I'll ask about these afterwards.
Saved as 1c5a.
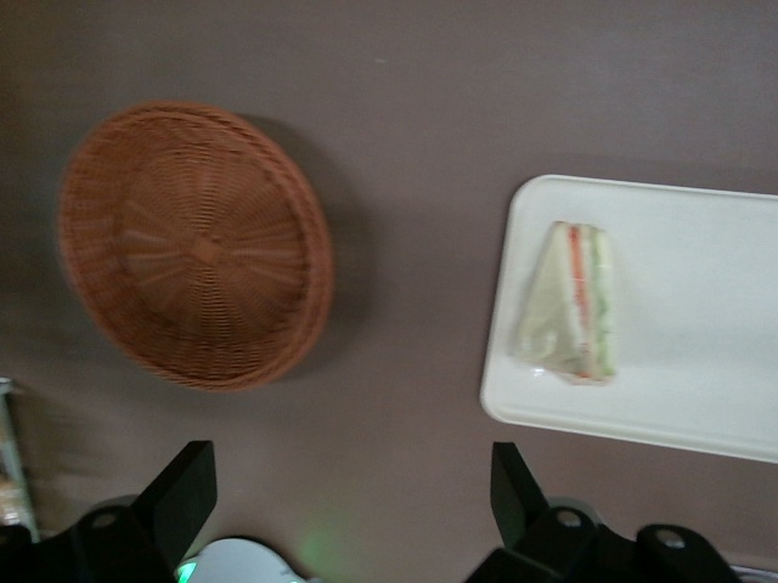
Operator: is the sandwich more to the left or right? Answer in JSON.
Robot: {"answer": "right"}
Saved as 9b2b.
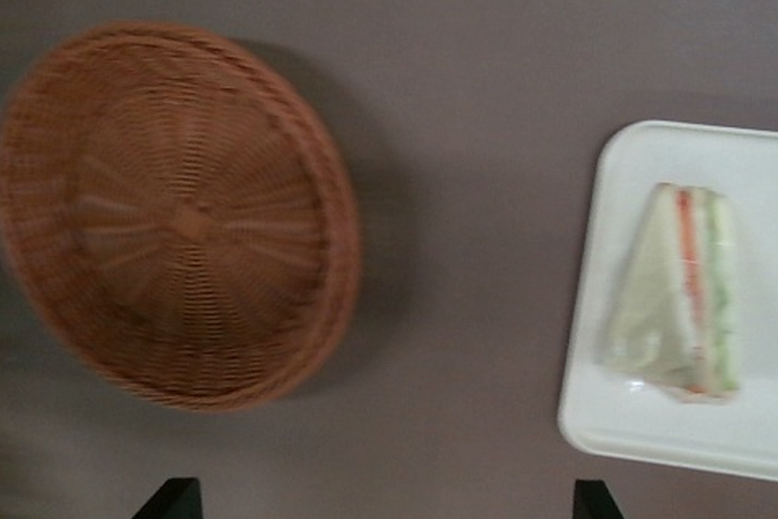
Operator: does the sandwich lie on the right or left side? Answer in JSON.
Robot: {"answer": "right"}
